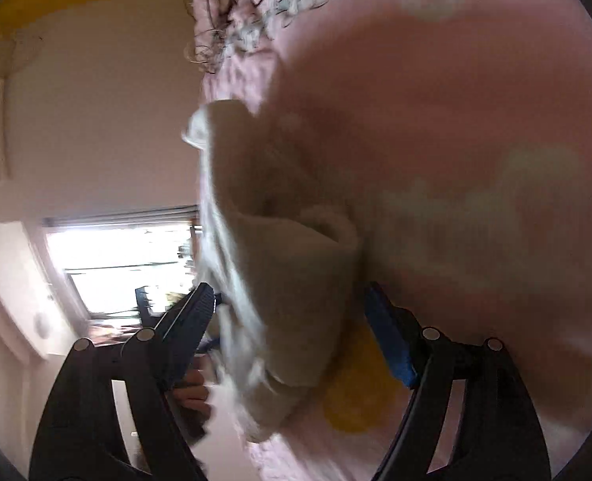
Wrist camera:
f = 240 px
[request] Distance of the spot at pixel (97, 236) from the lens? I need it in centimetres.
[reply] 199.9 cm.
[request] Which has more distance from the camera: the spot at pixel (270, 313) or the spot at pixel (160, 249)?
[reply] The spot at pixel (160, 249).
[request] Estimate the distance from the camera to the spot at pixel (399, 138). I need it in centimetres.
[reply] 10.3 cm.
